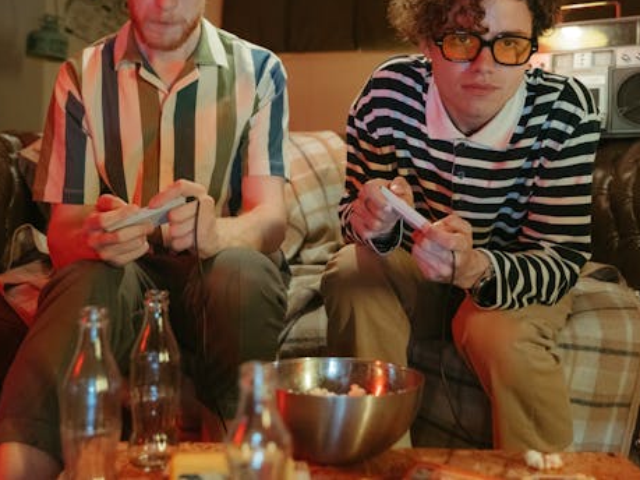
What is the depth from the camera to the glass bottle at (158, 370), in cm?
105.0
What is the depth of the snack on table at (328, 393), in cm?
99.3
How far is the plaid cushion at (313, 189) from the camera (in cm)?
219.5
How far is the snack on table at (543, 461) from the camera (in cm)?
90.5
